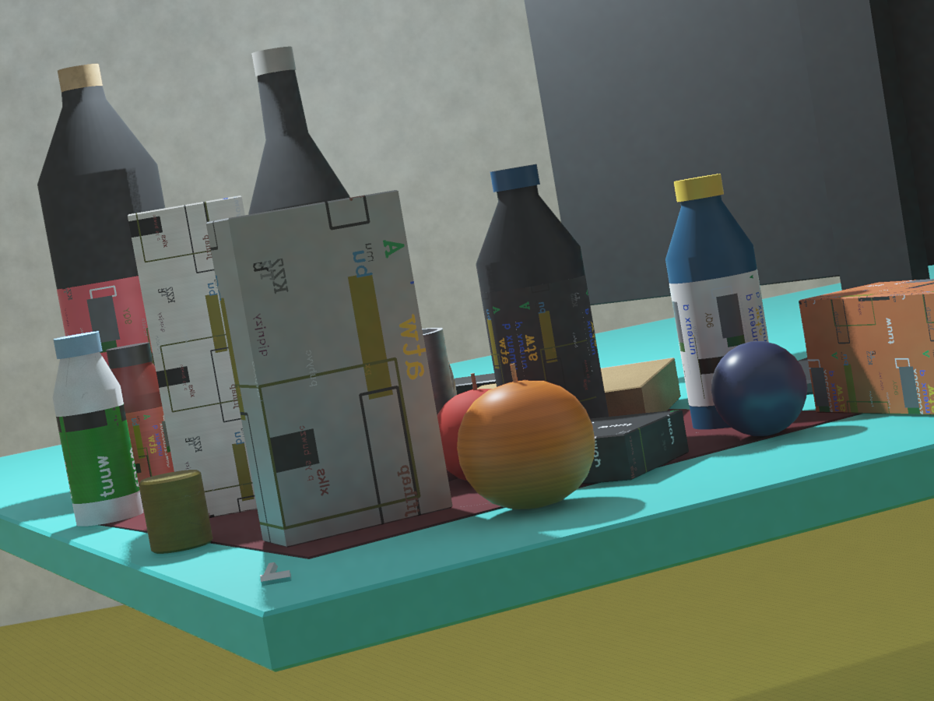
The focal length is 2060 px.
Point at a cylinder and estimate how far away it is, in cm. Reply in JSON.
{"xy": [176, 511], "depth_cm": 116.7}
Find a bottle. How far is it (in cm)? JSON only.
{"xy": [711, 290], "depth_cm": 128.7}
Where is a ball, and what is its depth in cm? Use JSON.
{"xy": [759, 389], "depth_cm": 120.2}
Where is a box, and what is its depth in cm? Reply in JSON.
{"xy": [329, 367], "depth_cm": 112.8}
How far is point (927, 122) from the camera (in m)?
1.398
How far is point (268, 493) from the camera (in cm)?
112.9
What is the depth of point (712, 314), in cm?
128.9
